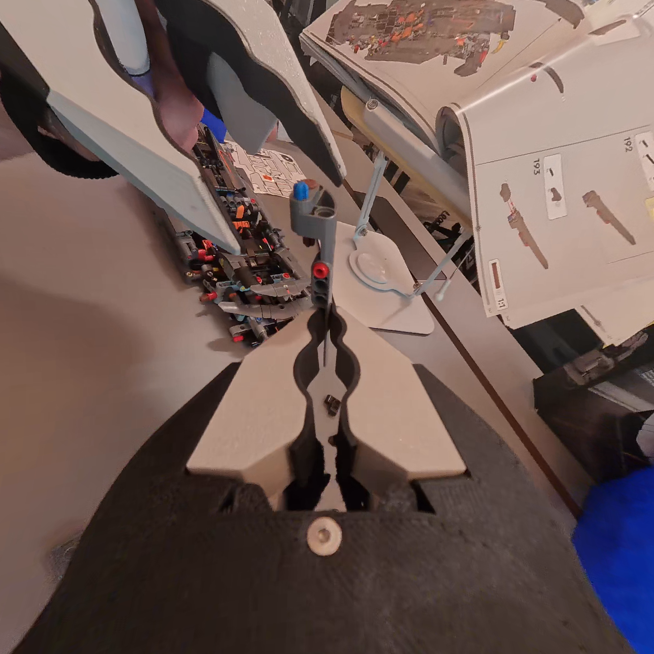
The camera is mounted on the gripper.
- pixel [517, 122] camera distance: 0.250 meters
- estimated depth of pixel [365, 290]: 0.419 meters
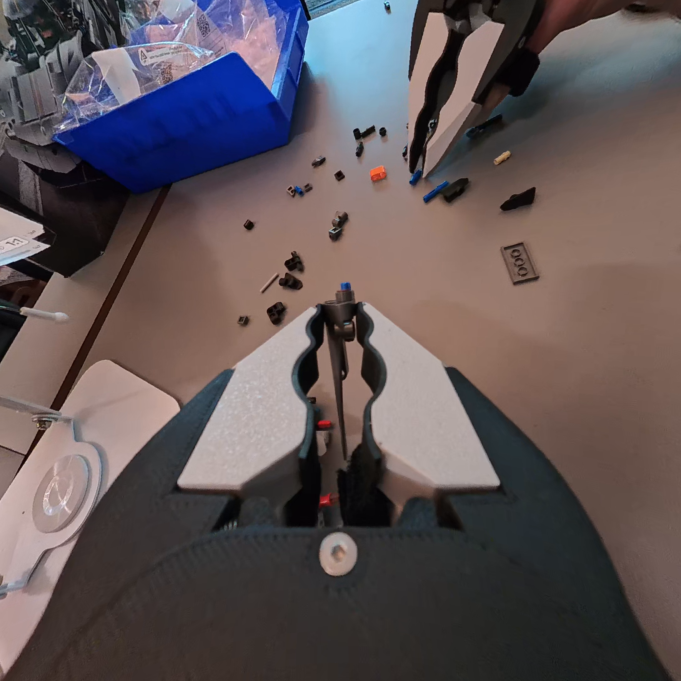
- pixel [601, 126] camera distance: 0.240 meters
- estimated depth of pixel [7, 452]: 0.343 meters
